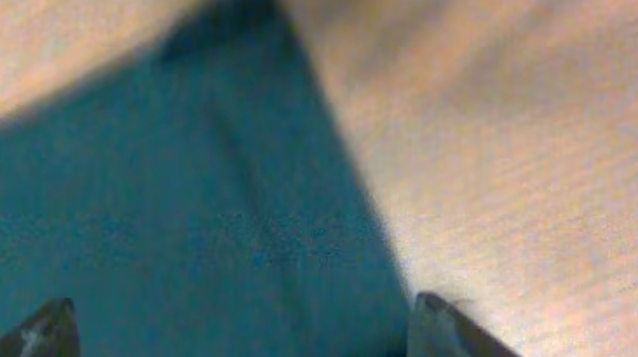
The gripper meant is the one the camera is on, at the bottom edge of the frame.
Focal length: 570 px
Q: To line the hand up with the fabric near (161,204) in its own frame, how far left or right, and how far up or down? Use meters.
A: left: 0.027 m, then down: 0.032 m
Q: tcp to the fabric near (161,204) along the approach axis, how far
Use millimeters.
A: 96 mm
